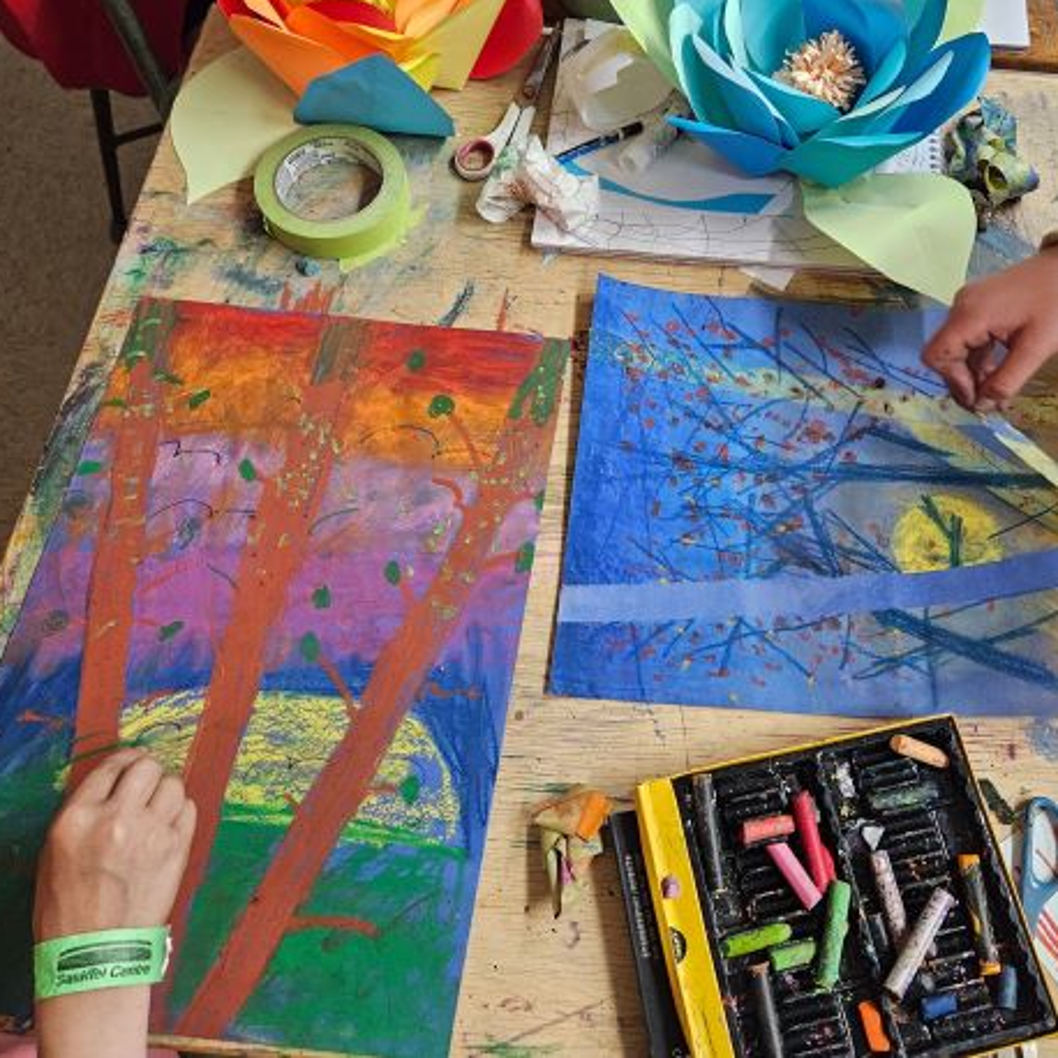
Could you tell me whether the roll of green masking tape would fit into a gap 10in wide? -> yes
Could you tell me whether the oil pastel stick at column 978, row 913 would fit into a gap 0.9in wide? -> yes
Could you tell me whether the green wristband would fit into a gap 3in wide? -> yes
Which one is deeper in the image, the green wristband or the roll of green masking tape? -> the roll of green masking tape
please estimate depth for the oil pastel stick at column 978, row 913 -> 37.8in
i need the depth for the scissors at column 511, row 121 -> 47.8in
